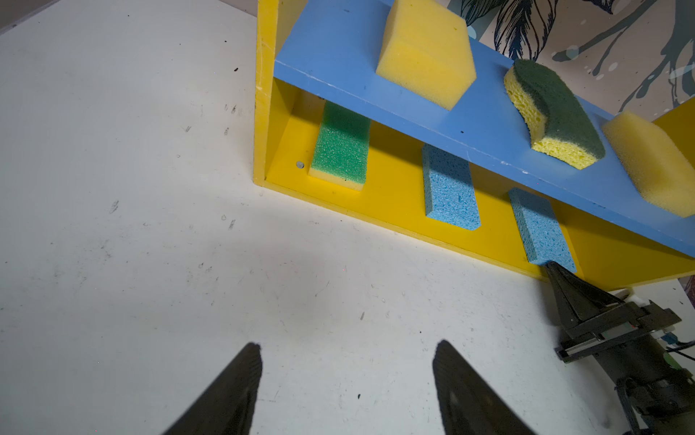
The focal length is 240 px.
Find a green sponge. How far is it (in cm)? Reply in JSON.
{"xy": [338, 164], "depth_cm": 28.8}
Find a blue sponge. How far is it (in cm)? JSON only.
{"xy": [450, 194], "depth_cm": 33.6}
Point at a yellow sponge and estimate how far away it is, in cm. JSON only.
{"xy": [425, 59], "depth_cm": 17.6}
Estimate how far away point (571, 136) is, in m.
0.209
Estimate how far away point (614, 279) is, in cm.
34.3
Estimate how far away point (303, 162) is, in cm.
29.7
